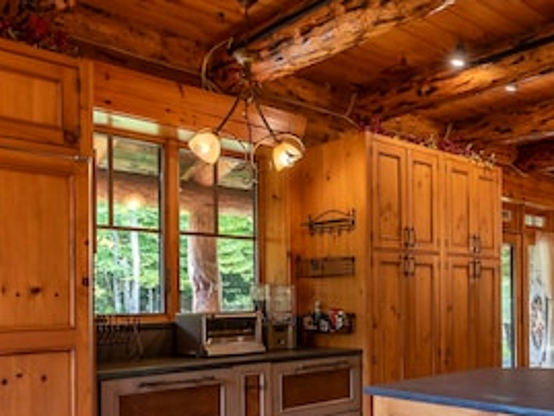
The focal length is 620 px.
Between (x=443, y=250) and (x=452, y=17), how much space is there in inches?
61.9

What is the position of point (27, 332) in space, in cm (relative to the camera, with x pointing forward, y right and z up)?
(260, -97, -51)

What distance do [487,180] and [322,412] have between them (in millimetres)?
2373

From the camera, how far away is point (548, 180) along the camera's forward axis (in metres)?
6.64

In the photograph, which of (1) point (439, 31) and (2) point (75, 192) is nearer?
(2) point (75, 192)

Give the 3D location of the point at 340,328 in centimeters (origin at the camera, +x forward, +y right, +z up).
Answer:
(391, 42, -78)

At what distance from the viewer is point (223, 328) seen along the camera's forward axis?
3492 mm

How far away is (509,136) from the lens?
5.30 metres

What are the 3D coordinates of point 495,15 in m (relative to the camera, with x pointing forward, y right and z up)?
(3.72, 1.32, 1.14)

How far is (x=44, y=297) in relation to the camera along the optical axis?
2.67m

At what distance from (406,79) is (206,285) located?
2.11 metres

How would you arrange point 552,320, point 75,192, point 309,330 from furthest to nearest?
point 552,320 → point 309,330 → point 75,192

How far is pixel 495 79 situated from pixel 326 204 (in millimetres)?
1405

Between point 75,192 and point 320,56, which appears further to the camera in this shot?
point 320,56

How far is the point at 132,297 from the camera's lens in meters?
3.72

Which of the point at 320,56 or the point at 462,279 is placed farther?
the point at 462,279

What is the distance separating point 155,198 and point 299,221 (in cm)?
101

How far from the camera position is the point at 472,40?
4108mm

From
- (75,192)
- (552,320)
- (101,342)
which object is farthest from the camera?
(552,320)

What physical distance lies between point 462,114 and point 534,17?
175 cm

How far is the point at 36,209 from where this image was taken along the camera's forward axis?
2700 mm

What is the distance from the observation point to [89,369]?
2.73 m

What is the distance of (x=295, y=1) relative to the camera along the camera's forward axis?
11.8 ft
